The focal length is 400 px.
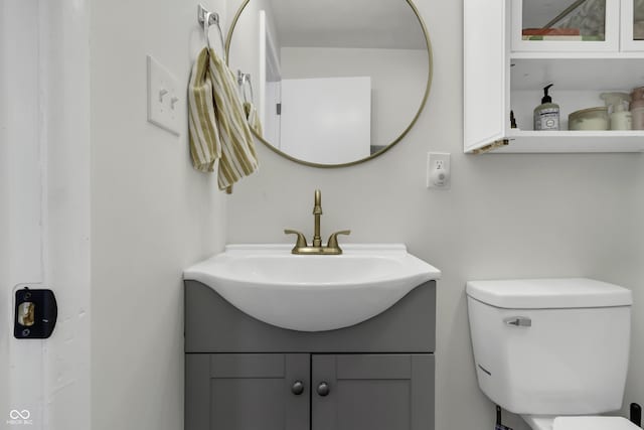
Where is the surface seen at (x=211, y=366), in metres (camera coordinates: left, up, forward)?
(0.25, -0.35, 0.92)

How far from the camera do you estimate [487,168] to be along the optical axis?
139cm

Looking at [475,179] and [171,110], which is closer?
[171,110]

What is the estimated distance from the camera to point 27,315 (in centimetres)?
50

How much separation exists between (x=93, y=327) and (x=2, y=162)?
0.25 meters

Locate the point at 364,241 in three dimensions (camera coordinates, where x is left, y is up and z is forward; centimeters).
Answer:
(-15, -9, 139)

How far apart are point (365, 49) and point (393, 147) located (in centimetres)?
35

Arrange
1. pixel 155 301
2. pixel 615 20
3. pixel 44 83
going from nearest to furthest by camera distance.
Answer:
pixel 44 83, pixel 155 301, pixel 615 20

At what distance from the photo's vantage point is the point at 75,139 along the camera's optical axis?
53cm

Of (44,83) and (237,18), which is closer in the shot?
(44,83)

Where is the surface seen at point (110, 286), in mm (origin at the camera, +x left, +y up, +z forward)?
(331, -112, 619)

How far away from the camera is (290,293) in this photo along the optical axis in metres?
0.83

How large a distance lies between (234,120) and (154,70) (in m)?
0.32

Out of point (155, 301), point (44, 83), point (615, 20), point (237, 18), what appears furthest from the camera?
point (237, 18)

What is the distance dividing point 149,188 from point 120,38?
0.26 meters

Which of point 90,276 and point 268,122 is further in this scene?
point 268,122

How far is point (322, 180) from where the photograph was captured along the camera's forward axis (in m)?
1.39

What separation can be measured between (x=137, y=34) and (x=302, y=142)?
73cm

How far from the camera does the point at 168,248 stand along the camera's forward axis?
0.86 metres

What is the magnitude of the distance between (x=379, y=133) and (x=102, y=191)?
3.21 ft

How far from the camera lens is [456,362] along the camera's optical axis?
140 centimetres

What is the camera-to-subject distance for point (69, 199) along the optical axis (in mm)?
524

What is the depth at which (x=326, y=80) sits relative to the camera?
1.37m
